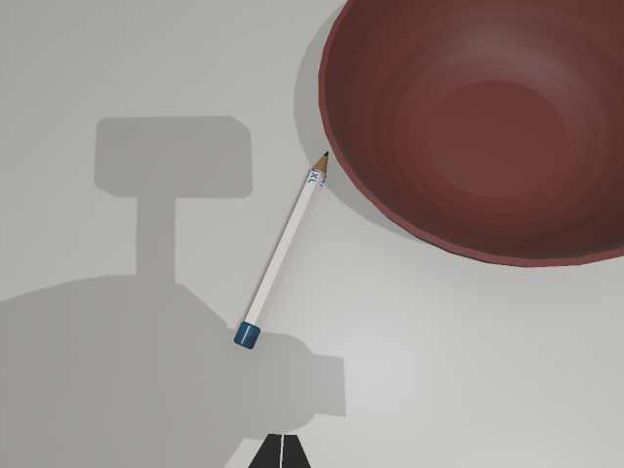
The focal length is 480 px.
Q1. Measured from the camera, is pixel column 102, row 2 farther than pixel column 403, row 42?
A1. yes

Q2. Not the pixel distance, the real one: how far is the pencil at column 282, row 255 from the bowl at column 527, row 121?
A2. 5.9 inches

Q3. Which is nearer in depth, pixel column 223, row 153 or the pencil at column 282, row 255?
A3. the pencil at column 282, row 255

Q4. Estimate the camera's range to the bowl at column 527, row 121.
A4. 10.2 inches

